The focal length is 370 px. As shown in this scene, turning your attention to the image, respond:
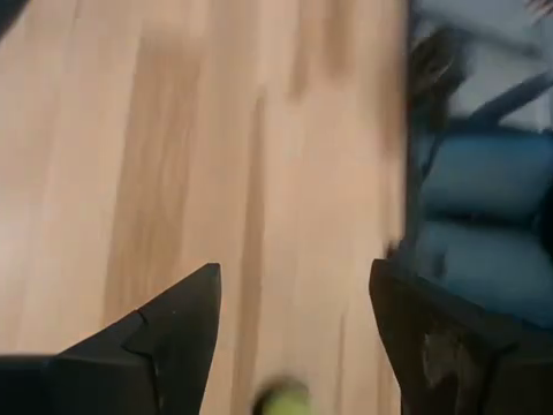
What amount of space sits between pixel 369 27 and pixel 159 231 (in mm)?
268

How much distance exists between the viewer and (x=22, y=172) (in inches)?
8.98

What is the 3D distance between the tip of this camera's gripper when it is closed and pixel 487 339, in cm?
5.5

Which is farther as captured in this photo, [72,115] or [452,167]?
[452,167]

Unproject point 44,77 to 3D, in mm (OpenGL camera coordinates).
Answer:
(-154, 86, -241)

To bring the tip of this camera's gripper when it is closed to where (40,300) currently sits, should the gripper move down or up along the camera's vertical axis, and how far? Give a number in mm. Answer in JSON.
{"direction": "down", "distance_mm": 36}

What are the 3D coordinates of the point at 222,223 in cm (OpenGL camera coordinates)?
(-3.9, -1.1, -27.0)

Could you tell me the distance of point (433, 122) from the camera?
1.122 ft

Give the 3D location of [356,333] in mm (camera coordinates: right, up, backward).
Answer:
(63, -100, -295)

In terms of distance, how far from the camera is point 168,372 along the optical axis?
2.47 inches

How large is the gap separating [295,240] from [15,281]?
7.34 inches

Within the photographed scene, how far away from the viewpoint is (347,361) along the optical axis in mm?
288

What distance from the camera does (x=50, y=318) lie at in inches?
8.70

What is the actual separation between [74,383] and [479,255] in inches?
14.88

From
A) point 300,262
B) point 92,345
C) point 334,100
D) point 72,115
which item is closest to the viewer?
point 92,345

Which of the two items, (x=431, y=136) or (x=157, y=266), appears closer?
(x=157, y=266)

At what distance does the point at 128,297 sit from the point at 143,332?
0.635 feet

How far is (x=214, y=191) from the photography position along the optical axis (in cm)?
27.2

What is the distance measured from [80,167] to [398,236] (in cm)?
25.3

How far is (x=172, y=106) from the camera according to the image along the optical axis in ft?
0.89

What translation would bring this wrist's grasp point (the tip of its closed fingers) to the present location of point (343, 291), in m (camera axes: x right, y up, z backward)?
(0.046, -0.046, -0.187)

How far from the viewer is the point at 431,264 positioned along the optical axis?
323 millimetres

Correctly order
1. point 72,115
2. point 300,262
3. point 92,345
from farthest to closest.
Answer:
point 300,262 → point 72,115 → point 92,345

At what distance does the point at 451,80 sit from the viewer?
34.8 cm

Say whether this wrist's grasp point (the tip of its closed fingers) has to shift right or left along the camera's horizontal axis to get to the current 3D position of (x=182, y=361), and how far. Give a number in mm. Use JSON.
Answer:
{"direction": "left", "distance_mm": 25}

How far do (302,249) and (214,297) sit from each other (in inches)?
7.82

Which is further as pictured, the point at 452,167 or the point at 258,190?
the point at 452,167
